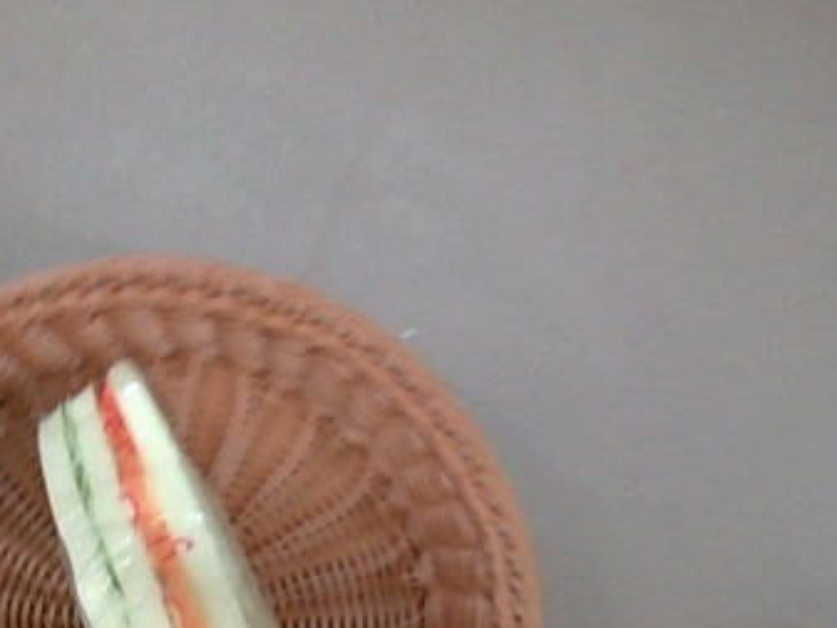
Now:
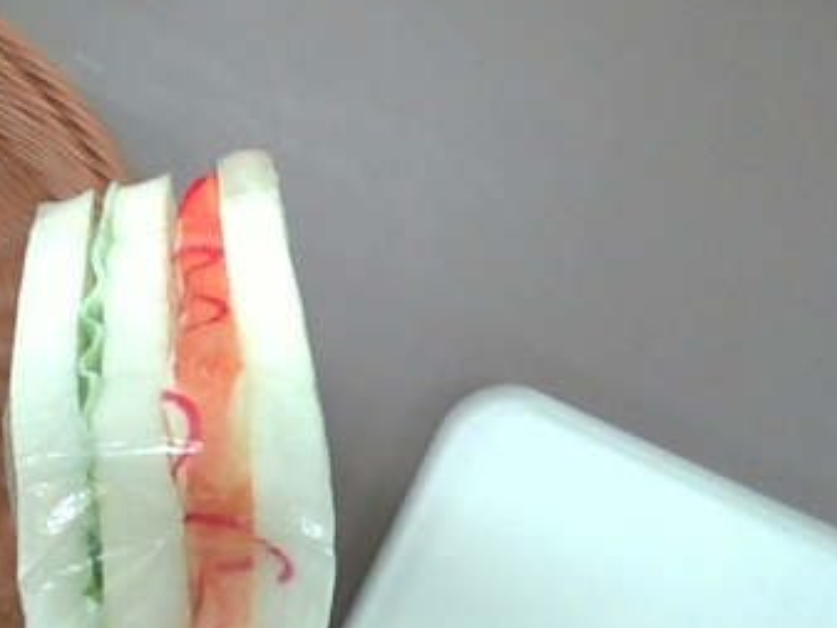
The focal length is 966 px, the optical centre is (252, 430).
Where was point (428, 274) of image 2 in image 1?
[750, 525]
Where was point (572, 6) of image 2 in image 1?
out of view
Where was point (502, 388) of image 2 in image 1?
out of view
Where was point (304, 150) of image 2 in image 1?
[625, 408]
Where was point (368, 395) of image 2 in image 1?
out of view
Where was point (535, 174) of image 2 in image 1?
out of view
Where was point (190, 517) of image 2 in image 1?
out of view
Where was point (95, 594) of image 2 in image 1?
out of view
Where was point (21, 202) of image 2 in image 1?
[347, 479]
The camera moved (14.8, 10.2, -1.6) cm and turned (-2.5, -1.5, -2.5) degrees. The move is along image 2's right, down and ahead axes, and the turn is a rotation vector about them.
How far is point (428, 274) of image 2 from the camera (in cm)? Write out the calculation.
Same point in image 1: (750, 525)
Lens distortion: small
Without the rotation = (750, 525) rotated by (2.5, 1.5, 2.5) degrees = (777, 506)
Shift in x = 777 - 428 = 349 px
Pixels from centre = 777 - 252 = 525 px
Depth = (focal length × move right - pixels from centre × move ahead) / shift = (966 × 14.8 - 525 × (-1.6)) / 349 = (14296.8 - (-840)) / 349 = 15136.8 / 349 = 43.4 cm
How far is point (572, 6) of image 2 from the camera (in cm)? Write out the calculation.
Same point in image 1: out of view, so can't triangulate
Depth by eye ≈ 41.0 cm
